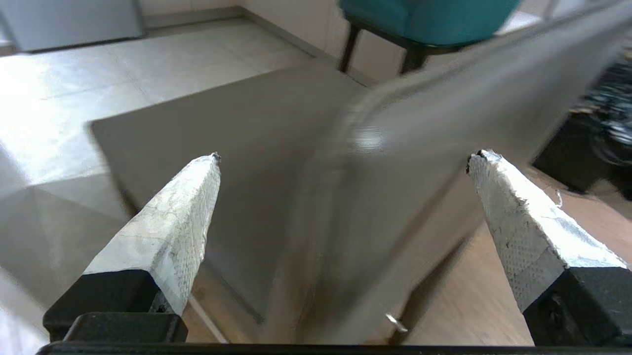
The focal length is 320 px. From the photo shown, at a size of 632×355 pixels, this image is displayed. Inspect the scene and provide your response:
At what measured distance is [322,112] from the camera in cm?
50.6

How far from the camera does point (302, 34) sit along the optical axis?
183.5 cm

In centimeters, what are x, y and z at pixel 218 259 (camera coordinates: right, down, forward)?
(-9.1, 7.2, 29.9)

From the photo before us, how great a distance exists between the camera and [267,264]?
30.5 centimetres

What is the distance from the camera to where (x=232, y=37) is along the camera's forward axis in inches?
87.44

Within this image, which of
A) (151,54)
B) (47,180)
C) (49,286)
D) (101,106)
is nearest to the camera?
(49,286)

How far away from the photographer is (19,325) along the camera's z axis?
0.618 meters

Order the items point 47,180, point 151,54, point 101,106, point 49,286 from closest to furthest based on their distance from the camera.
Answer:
point 49,286
point 47,180
point 101,106
point 151,54

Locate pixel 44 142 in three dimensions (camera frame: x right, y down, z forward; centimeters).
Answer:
(-103.2, -15.1, 121.4)

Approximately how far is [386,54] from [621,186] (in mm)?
1098

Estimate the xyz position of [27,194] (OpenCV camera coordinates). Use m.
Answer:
(-0.917, 0.040, 1.015)

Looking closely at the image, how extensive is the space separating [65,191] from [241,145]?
0.953 meters

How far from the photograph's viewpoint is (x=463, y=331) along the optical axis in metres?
0.862

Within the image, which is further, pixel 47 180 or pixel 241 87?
pixel 47 180

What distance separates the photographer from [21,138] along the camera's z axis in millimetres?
1212

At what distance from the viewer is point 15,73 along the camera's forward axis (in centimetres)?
154.5

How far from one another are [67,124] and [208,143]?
1.273 meters

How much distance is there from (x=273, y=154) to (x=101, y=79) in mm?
1636

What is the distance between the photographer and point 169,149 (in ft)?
1.307

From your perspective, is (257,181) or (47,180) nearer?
(257,181)

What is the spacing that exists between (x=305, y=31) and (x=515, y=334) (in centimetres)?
168.2

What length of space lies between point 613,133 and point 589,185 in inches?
9.02

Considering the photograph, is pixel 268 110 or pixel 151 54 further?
pixel 151 54
